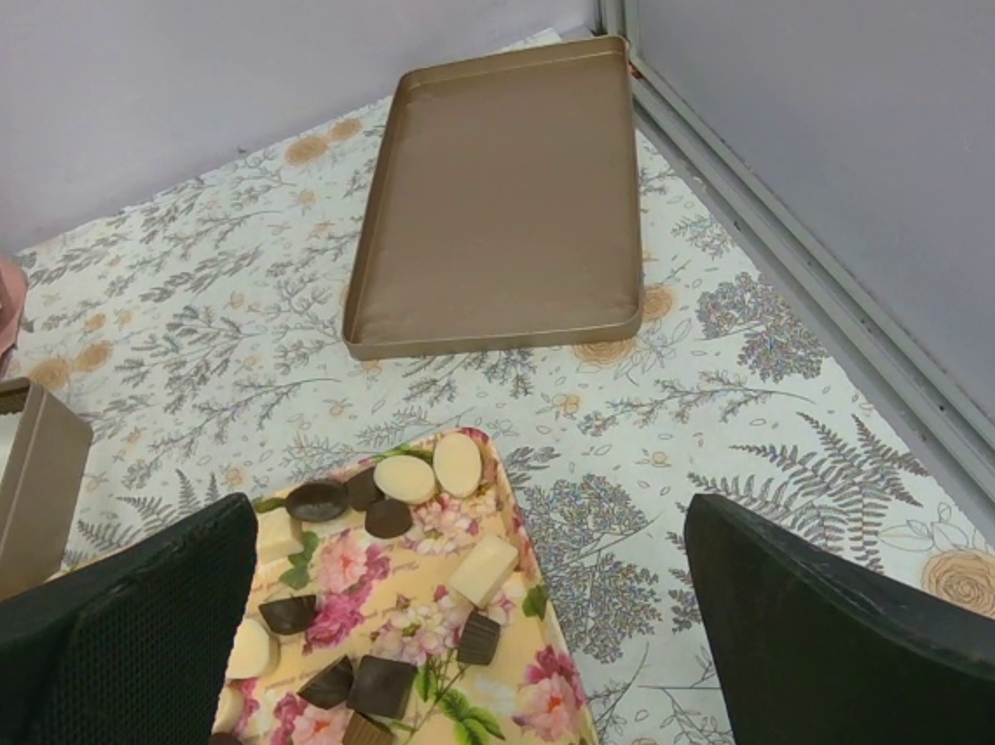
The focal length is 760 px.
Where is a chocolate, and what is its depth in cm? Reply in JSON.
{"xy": [384, 674], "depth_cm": 37.1}
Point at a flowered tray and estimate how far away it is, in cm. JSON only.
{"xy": [498, 733], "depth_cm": 36.2}
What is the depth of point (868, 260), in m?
0.487
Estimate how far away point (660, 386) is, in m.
0.452
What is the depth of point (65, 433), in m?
0.511
